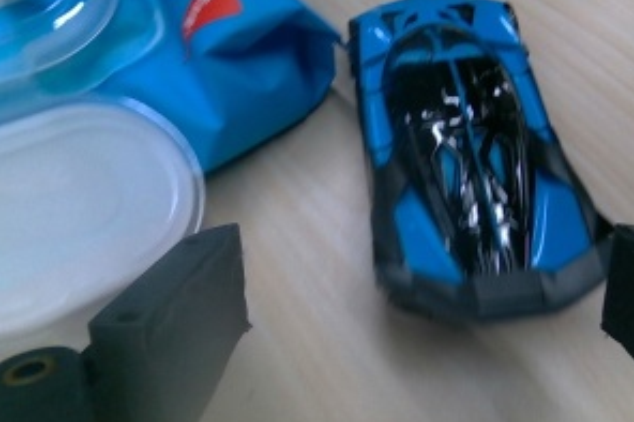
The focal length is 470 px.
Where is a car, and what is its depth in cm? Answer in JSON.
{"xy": [491, 232], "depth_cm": 13.5}
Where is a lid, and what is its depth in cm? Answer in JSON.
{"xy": [67, 189], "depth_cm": 14.0}
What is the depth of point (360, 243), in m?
0.16
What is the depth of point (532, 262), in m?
0.13
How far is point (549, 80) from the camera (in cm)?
19.4
